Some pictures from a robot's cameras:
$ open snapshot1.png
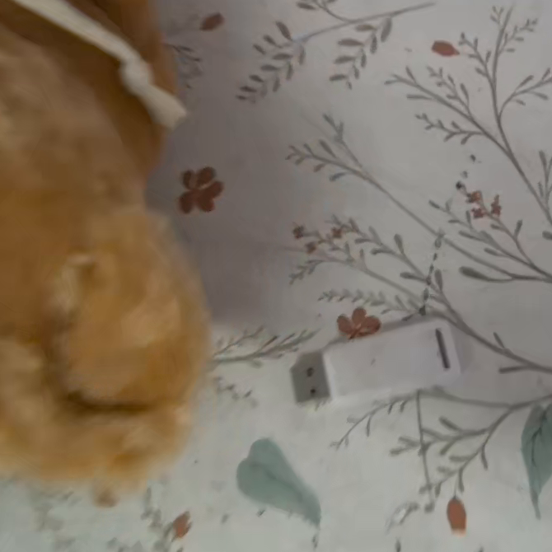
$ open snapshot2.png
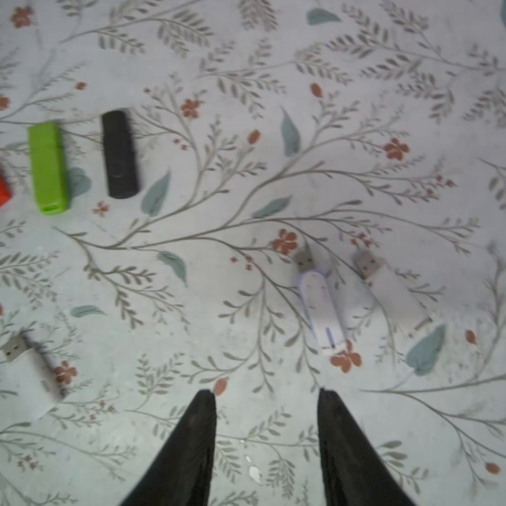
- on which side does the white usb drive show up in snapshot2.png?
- Left
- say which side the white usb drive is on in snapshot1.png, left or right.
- Right
